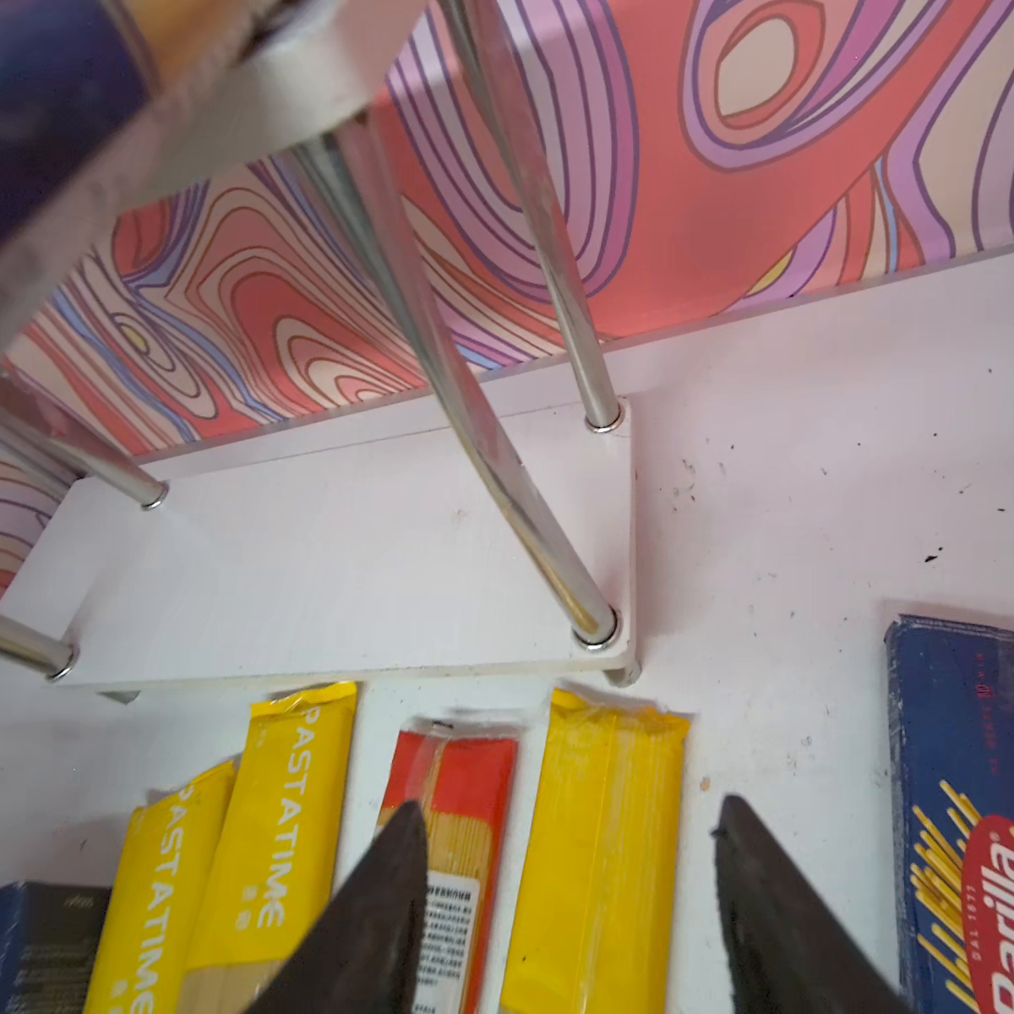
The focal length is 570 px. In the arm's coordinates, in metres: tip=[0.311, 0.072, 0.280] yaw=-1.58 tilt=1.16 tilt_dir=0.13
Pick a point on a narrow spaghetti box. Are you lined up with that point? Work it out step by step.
Narrow spaghetti box: at (995, 931)
Going straight down, the gripper lands at: (712, 934)
Error right in the picture ≈ 0.120 m
Error up in the picture ≈ -0.004 m
Picture right, in the arm's axes = (cos(yaw), sin(yaw)) = (cos(-1.58), sin(-1.58)) = (-0.009, -1.000)
Picture up, in the arm's axes = (-sin(yaw), cos(yaw)) = (1.000, -0.009)
Move = error right × picture right + error up × picture up = 0.120 × (-0.009, -1.000) + (-0.004) × (1.000, -0.009) = (-0.005, -0.120) m
Target = tip + move = (0.311, 0.072) + (-0.005, -0.120) = (0.306, -0.048) m
Length of the move = √((-0.005)² + (-0.120)²) = 0.120 m
Lined up (within 0.02 m)? 0.120 ≥ 0.02, so no
